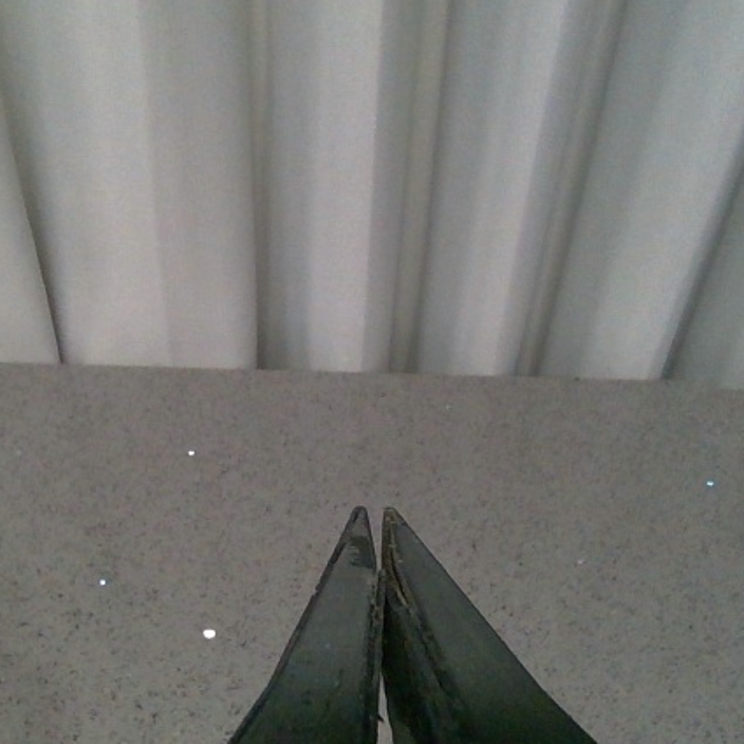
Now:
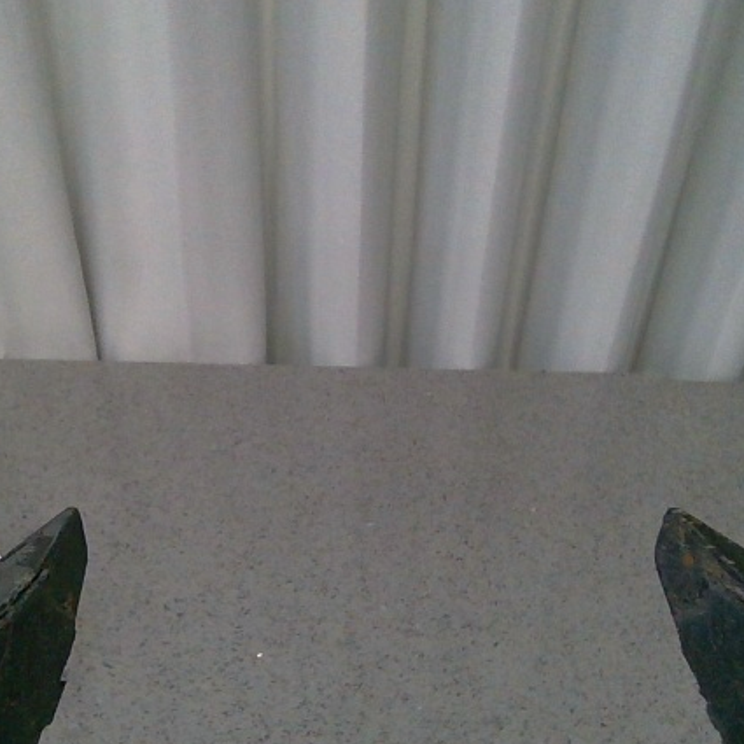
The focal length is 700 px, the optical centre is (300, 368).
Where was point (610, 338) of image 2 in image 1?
[653, 341]
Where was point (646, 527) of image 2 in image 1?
[717, 586]
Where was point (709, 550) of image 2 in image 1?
on the gripper
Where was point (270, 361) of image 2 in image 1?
[261, 365]
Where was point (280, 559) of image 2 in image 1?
[279, 633]
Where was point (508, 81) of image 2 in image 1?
[556, 36]
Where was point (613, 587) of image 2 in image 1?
[688, 670]
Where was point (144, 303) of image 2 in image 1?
[113, 299]
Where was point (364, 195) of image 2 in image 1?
[377, 173]
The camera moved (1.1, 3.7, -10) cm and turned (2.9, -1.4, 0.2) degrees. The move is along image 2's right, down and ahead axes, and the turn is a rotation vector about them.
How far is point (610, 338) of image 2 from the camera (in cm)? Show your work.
Same point in image 1: (653, 341)
Lens distortion: small
Without the rotation = (653, 341) rotated by (-2.9, 1.4, -0.2) degrees = (674, 375)
Disparity in x = 674 - 610 = 64 px
Pixels from centre = 674 - 300 = 374 px
Depth = (focal length · move right - pixels from centre · move ahead) / disparity = (700 · 1.1 - 374 · (-10)) / 64 = (770 - (-3740)) / 64 = 4510 / 64 = 70.5 cm
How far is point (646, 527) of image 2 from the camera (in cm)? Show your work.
Same point in image 1: (717, 586)
Lens distortion: small
Without the rotation = (717, 586) rotated by (-2.9, 1.4, -0.2) degrees = (749, 628)
Disparity in x = 749 - 646 = 103 px
Pixels from centre = 749 - 300 = 449 px
Depth = (focal length · move right - pixels from centre · move ahead) / disparity = (700 · 1.1 - 449 · (-10)) / 103 = (770 - (-4490)) / 103 = 5260 / 103 = 51.1 cm
